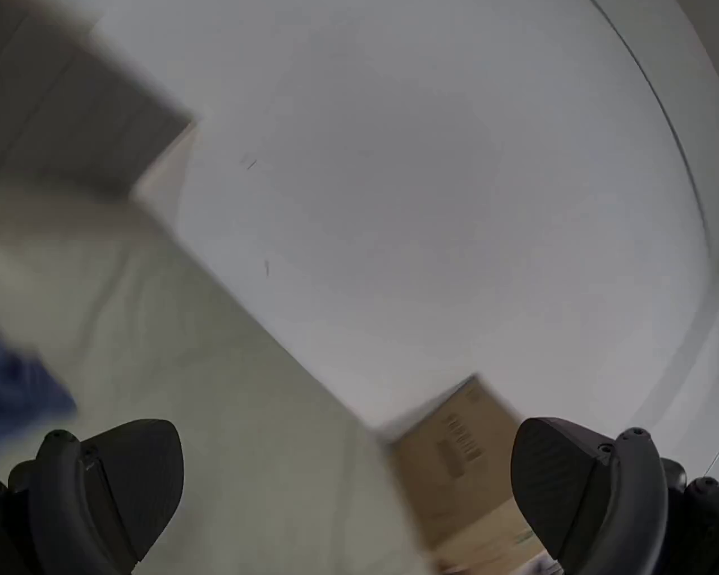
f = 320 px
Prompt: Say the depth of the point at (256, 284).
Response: 44.0 in

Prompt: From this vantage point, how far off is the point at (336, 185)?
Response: 43.1 in

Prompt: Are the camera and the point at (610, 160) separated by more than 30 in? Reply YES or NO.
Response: YES

